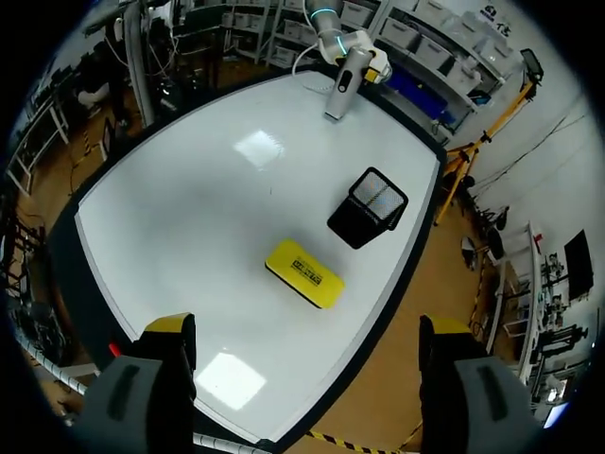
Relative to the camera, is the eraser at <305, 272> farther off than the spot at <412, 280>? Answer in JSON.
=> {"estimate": false}
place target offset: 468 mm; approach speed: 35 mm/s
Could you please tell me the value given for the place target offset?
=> The place target offset is 468 mm.
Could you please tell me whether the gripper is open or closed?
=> The gripper is open, with its two fingers spread wide apart.
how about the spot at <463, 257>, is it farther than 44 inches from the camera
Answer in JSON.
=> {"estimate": true}
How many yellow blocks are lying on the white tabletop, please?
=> There is one yellow block lying on the white tabletop.
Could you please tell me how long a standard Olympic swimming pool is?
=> 50 metres
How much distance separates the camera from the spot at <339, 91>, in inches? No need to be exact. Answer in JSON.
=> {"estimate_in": 14}
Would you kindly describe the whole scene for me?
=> A gripper with two dark fingers is held over a glossy white table with a dark edge, on which a yellow block and a black container rest. Another robot arm reaches in at the far end of the table. Around it is a cluttered workshop with shelves of bins, a yellow stand and a brown floor.
